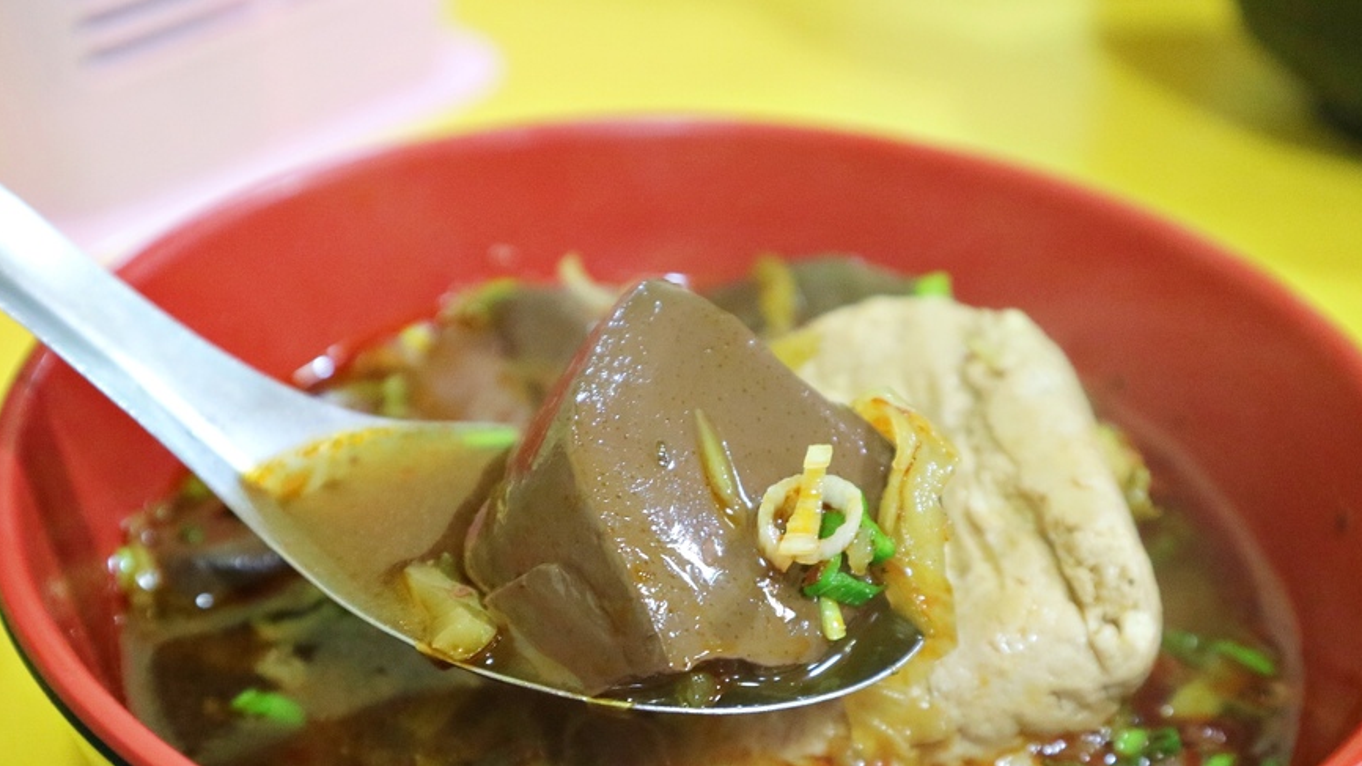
Operator: How wide do my fingers need to spread to hold the duck blood cube @ column 655, row 505 in inches? Leave out the unit.
Robot: 1.7
